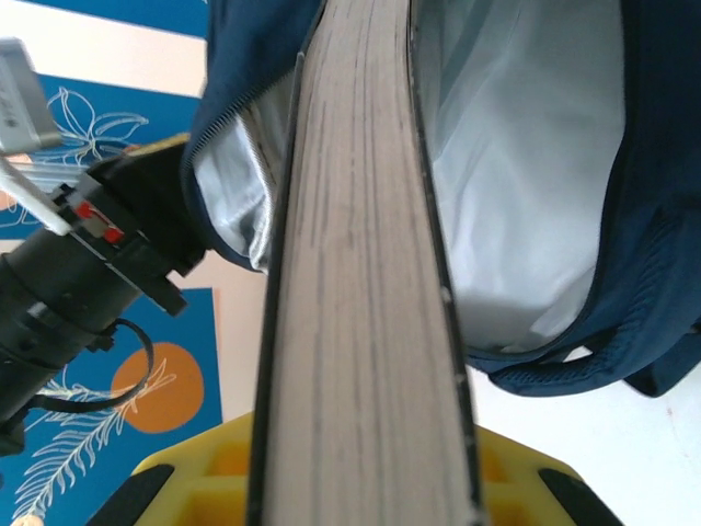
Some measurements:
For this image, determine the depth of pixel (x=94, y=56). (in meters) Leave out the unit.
0.602
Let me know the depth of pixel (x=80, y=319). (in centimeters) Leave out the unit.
20.2
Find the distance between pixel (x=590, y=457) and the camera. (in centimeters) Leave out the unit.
28.6
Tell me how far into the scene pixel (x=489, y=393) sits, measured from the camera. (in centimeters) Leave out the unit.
36.8
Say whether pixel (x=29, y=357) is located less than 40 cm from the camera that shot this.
Yes
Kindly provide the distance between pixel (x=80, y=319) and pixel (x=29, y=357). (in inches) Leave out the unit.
1.0
